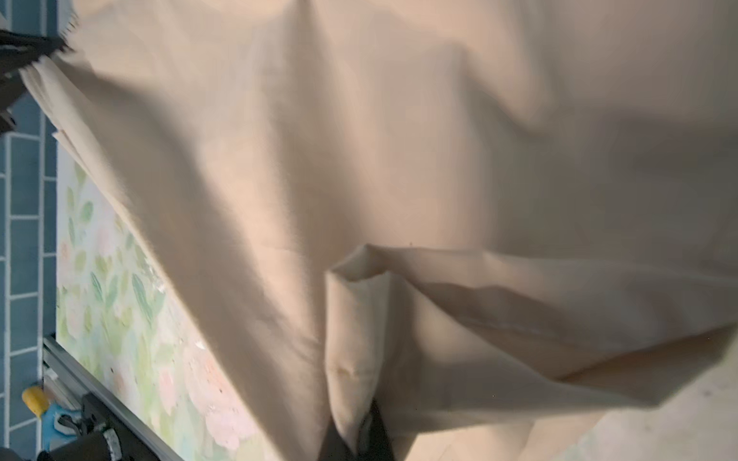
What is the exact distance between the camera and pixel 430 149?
0.571ft

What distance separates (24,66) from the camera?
0.902 ft

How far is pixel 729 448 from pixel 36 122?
0.826m

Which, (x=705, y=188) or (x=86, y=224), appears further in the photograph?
(x=86, y=224)

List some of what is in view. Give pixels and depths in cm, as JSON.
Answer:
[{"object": "beige cloth", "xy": [381, 121], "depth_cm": 18.7}]

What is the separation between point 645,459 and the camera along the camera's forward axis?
0.476 feet

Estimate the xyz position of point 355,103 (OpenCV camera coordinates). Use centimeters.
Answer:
(-0.8, -7.1, 19.3)

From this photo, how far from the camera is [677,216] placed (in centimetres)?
13.3

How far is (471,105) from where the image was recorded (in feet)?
0.534

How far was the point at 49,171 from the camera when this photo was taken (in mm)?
527

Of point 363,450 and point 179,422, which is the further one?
point 179,422

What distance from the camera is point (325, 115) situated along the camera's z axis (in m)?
0.200

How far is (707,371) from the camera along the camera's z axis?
0.134m

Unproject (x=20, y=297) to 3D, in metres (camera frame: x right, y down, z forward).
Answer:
(-0.592, 0.105, 0.518)

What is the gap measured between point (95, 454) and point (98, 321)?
15.3cm

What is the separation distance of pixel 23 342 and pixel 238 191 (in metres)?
0.622

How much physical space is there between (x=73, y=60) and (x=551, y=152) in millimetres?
399
